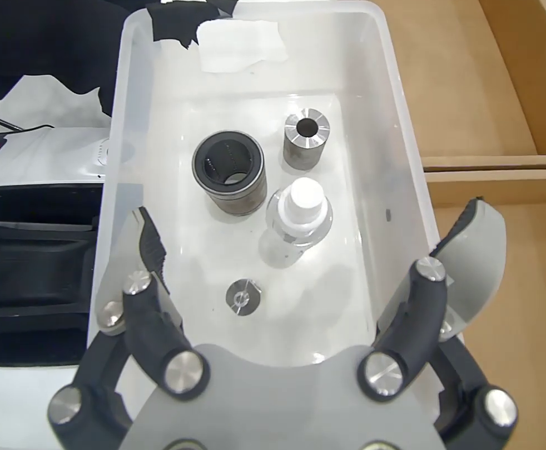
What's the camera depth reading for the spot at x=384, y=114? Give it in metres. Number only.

0.182

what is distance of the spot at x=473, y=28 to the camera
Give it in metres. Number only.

0.277

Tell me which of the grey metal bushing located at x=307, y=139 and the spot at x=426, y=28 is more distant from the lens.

spot at x=426, y=28

